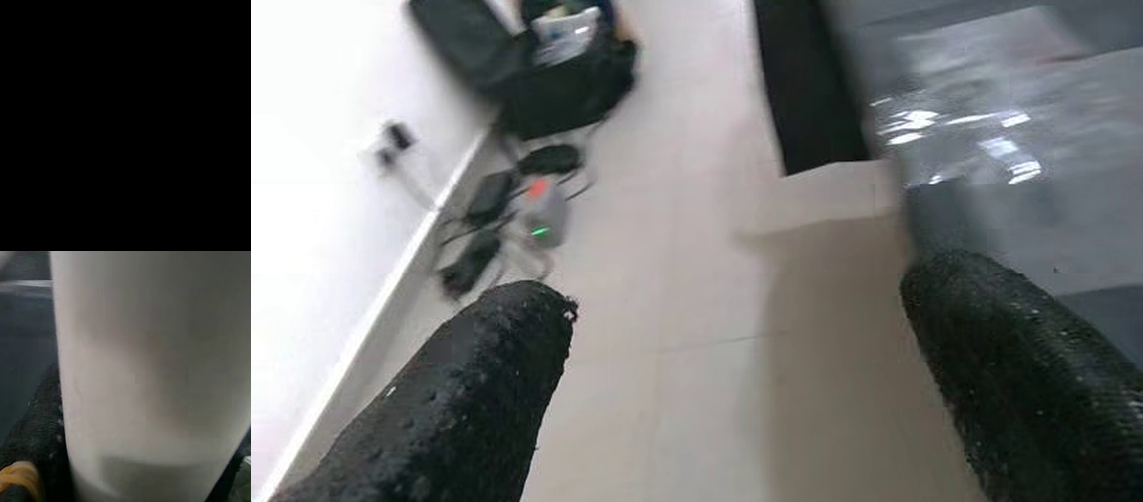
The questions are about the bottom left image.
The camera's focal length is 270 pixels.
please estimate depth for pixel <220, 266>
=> Roughly 3.9 cm.
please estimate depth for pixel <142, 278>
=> Roughly 4.0 cm.
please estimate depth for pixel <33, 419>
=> Roughly 6.0 cm.
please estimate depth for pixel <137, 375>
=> Roughly 4.8 cm.
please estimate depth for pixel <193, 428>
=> Roughly 5.3 cm.
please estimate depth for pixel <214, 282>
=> Roughly 4.1 cm.
